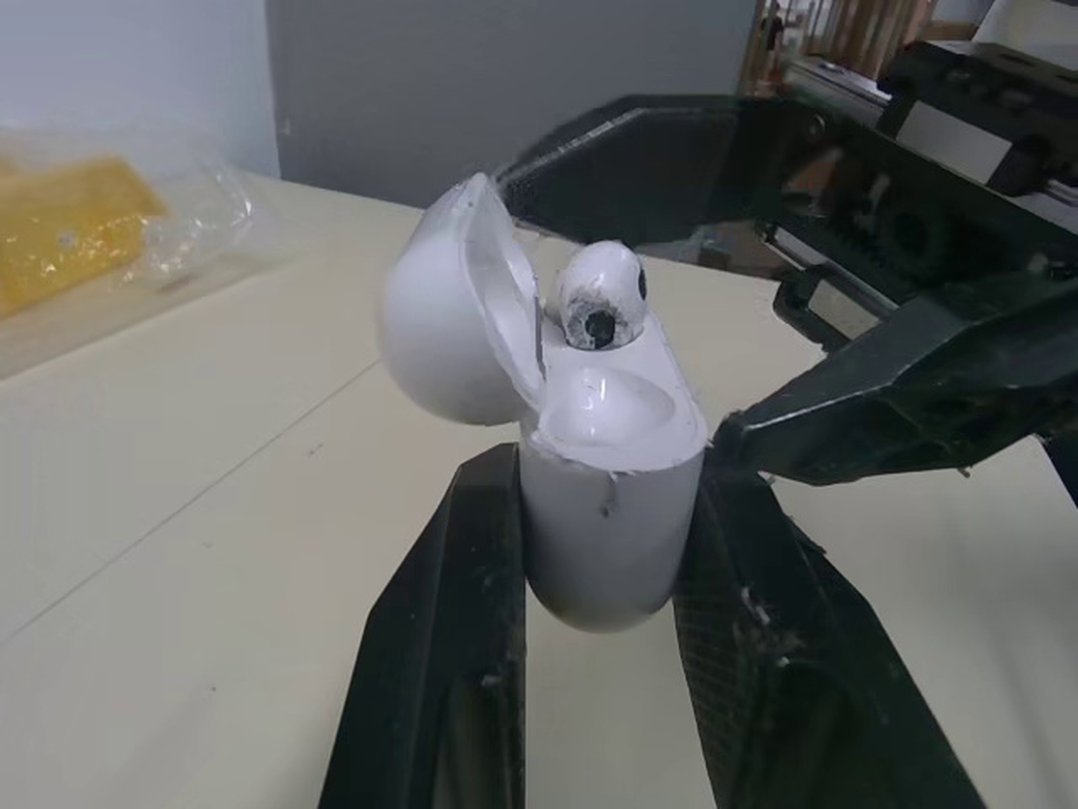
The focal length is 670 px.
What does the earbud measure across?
1 centimetre.
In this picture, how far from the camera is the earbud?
8 centimetres.
